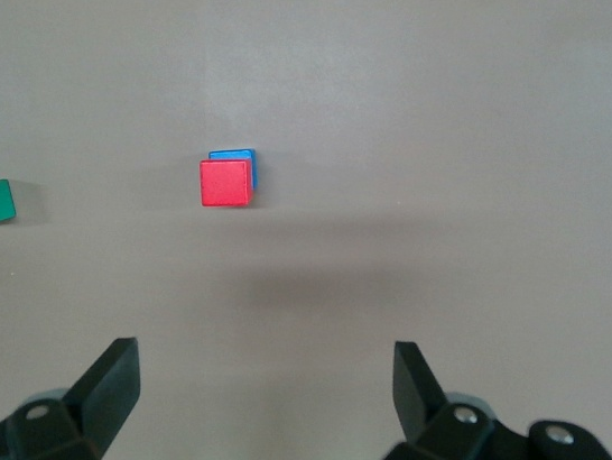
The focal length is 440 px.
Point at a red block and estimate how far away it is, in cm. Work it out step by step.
Position in the image: (226, 185)
Endpoints: (201, 182), (251, 182)
Size in the image = 251 - 201 = 50 px
Physical size ≈ 5.3 cm
Depth = focal length × physical size / size in the image = 440 × 5.3 / 50 = 46.6 cm
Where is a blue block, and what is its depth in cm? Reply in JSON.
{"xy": [226, 154], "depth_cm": 50.5}
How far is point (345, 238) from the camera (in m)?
0.57
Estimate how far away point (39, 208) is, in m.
0.56
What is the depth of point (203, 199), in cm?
46.1
